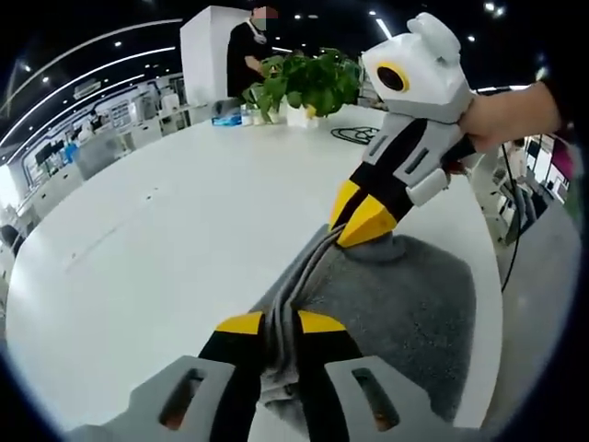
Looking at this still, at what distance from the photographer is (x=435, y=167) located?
0.328 ft

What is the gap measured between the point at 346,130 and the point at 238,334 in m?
0.69

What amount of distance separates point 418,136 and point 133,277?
13.04 inches

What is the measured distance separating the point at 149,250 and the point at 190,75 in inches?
143.67

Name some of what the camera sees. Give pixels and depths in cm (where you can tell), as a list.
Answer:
- potted plant (308, 84): 46.1 cm
- person (243, 51)
- coiled black cable (355, 135)
- grey towel (397, 305): 12.9 cm
- white table (185, 211): 26.7 cm

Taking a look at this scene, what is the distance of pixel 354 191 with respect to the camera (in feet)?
0.51

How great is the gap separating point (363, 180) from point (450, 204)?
27.8 centimetres

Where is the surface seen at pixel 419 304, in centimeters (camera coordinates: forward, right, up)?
(12.6, 10.9, -6.6)

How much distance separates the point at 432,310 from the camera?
11.9 centimetres

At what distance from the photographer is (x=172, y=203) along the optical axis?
0.29m

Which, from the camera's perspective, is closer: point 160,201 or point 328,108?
point 160,201

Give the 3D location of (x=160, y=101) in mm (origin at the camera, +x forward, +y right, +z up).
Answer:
(2232, -2130, 2037)

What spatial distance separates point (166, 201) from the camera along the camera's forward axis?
0.958ft

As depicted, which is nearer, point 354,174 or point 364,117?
point 354,174

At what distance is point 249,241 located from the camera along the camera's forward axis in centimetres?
22.1

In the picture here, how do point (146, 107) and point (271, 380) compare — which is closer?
point (271, 380)

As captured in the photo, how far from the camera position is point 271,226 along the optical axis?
0.784ft

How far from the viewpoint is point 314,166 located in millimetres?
370
